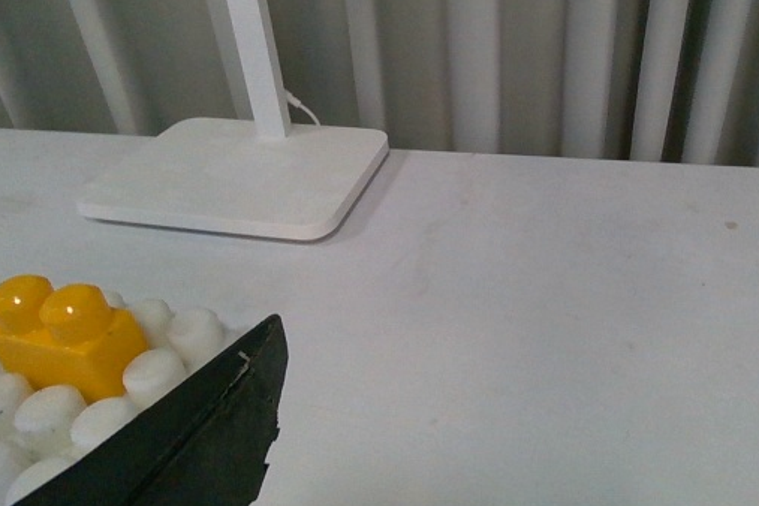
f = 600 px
Question: how far forward along the gripper's axis is the yellow block relative to the finger tips
Answer: In the pointing direction, the distance still to close between the jaws and the yellow block is 11 centimeters.

Question: how do i move the hand so it points straight at the yellow block, left/right and up/down
Answer: For the TCP to aim directly at the yellow block, the required in-plane correction is 18 centimeters to the left and 11 centimeters down.

